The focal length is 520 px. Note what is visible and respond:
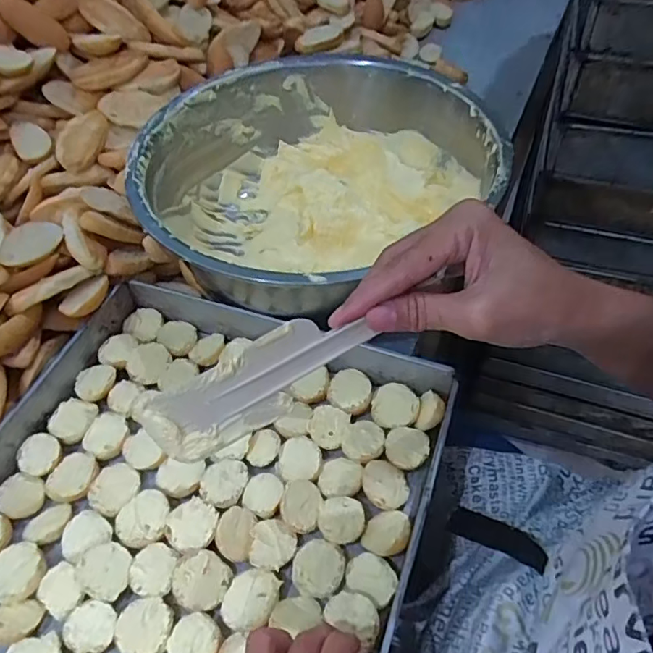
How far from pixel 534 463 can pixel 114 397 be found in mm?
401

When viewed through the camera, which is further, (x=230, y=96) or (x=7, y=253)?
(x=230, y=96)

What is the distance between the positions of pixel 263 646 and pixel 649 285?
1.931ft

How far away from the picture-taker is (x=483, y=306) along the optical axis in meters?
0.248

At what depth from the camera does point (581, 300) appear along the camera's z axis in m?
0.259

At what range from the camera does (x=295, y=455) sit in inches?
18.17

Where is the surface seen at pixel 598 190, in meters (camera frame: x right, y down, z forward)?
(0.283, -0.142, 0.543)

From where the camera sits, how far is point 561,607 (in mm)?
232

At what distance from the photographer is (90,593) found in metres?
0.397

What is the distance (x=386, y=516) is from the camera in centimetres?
42.3

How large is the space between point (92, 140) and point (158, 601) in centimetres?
48.7

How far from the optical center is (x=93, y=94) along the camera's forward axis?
0.633 metres

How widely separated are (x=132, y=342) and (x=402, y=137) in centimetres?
41.6

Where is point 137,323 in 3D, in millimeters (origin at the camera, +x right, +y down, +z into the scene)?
(-206, -4, 566)

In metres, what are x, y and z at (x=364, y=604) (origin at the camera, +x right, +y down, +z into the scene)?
(0.028, 0.203, 0.380)

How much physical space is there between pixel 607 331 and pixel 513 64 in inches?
33.49

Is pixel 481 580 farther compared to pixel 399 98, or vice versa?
pixel 399 98

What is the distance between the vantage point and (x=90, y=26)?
658 mm

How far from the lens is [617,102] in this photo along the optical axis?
0.481 meters

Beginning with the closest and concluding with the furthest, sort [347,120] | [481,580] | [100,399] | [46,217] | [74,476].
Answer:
[481,580], [74,476], [100,399], [46,217], [347,120]

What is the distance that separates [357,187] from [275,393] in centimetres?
46.8

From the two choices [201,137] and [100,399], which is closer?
[100,399]

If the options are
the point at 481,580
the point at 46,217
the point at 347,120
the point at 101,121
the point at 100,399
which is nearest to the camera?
the point at 481,580
